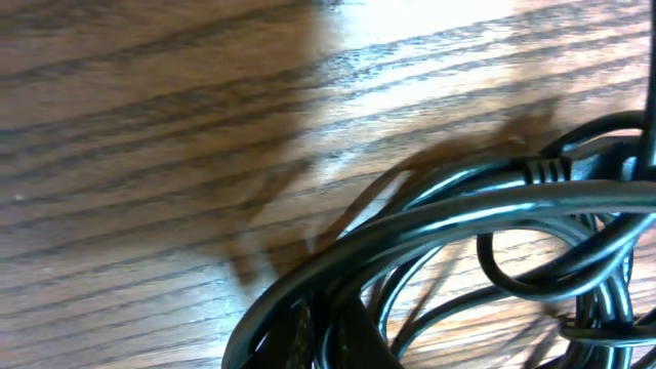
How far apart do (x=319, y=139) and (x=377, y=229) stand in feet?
0.079

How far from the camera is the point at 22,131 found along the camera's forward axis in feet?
0.206

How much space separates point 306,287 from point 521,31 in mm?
76

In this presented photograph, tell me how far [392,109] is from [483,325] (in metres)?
0.095

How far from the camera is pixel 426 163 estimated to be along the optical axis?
85mm

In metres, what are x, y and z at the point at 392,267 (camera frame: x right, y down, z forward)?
(0.016, 0.020, 0.082)

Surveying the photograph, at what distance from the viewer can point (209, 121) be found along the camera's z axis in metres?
0.069

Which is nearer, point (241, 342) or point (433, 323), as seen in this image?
point (241, 342)

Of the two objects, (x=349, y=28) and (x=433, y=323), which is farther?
(x=433, y=323)

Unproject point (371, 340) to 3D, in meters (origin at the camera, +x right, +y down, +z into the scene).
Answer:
(0.008, 0.029, 0.062)

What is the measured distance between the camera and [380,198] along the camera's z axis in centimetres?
8.7

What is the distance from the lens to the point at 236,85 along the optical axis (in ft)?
0.219

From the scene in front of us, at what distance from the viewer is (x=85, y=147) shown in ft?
0.218

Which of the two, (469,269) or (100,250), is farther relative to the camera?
(469,269)

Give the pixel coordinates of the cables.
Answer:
(462, 209)

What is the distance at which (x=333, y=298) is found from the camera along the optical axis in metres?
0.082

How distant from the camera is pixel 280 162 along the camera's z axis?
77 mm

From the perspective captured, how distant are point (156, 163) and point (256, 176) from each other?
0.021 m
